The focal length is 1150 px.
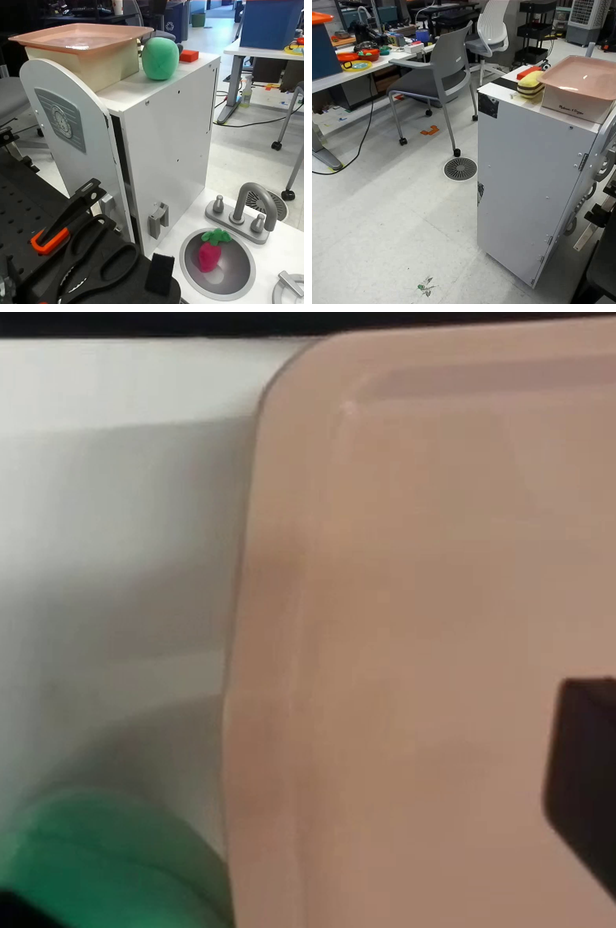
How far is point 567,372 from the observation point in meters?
0.227

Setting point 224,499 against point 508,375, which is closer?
point 508,375

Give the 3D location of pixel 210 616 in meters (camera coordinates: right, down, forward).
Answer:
(-0.023, -0.001, 0.280)

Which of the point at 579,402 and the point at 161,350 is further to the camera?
the point at 161,350

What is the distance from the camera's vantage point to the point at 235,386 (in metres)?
0.271

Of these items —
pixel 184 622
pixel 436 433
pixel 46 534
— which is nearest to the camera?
pixel 436 433

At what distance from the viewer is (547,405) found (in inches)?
9.15

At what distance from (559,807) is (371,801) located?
6.5 centimetres

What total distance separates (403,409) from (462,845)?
8.9 centimetres

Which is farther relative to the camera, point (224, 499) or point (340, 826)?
point (224, 499)

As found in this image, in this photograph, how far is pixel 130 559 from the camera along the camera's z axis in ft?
0.877

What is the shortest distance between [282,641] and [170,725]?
0.082 meters

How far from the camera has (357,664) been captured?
22.5 centimetres

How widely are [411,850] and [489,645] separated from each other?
0.043 m

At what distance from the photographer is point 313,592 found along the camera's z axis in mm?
213

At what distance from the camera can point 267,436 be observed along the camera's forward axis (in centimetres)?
19.9

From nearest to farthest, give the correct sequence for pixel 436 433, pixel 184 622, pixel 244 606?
1. pixel 244 606
2. pixel 436 433
3. pixel 184 622

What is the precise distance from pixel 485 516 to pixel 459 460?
12mm

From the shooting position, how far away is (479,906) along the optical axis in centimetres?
25.2

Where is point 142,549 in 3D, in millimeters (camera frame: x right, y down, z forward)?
(-38, -16, 268)

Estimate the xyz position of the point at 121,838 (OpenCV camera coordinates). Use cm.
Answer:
(-3.8, 4.6, 23.9)

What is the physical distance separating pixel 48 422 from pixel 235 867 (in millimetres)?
106

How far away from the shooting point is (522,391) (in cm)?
22.9
